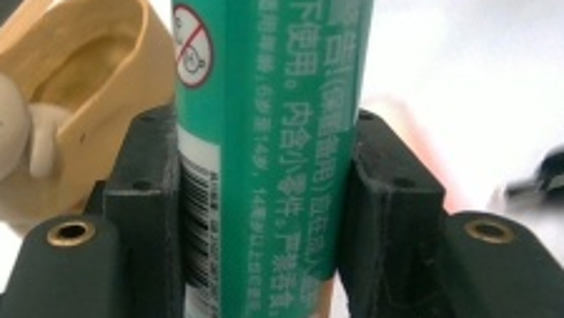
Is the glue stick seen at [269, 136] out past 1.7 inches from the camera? yes
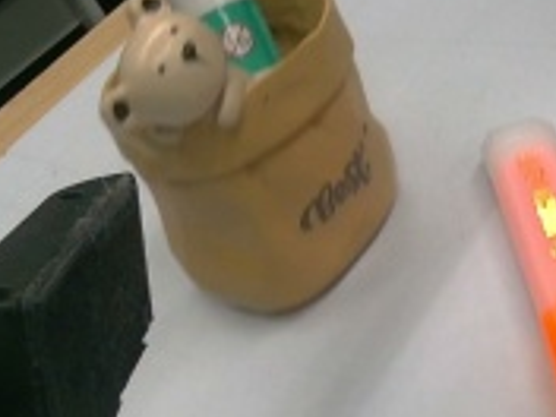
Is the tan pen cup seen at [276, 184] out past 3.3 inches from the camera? yes
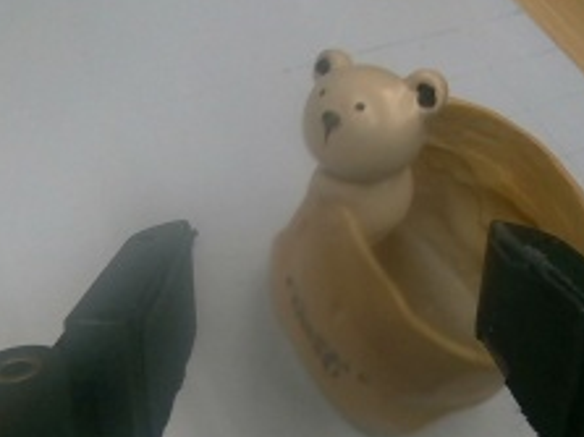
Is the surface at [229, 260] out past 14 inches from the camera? no
